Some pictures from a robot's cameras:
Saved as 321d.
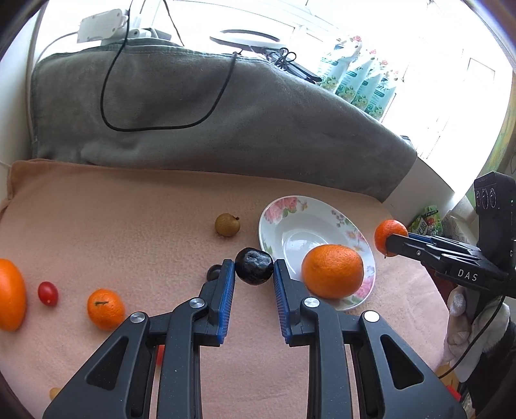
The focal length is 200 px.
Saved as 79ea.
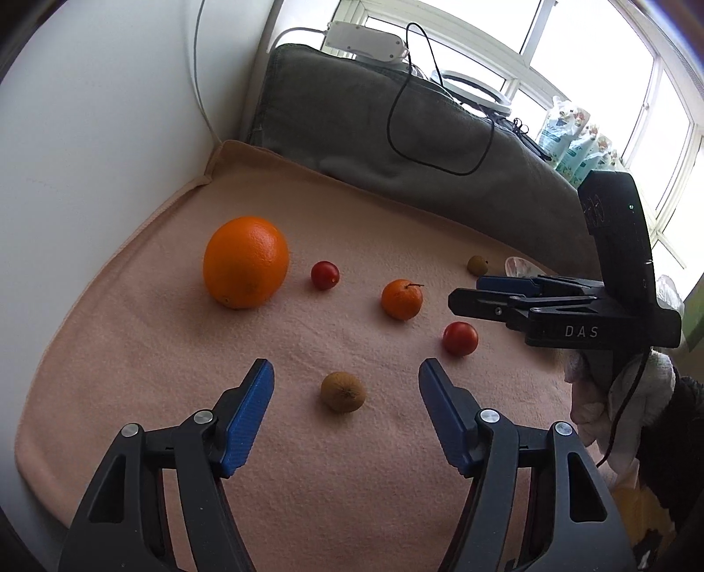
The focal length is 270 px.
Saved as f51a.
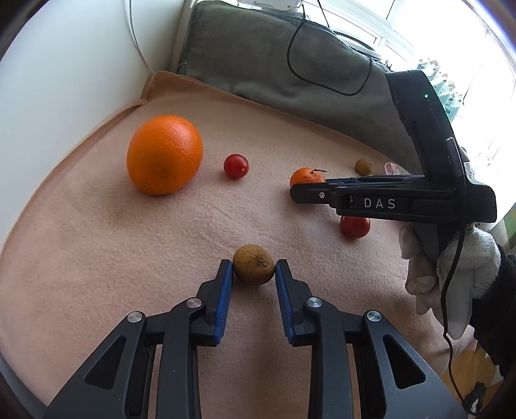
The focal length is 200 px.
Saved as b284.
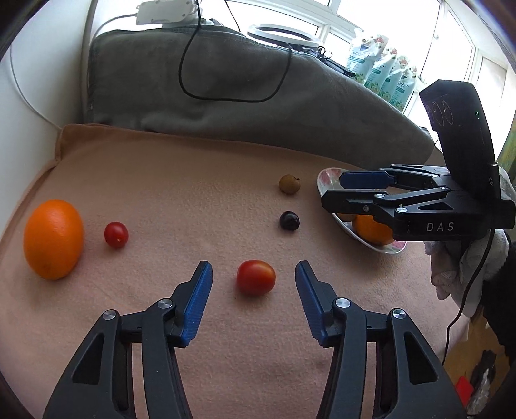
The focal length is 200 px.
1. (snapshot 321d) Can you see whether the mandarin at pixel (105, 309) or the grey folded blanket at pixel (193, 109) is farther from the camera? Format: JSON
{"value": "grey folded blanket"}
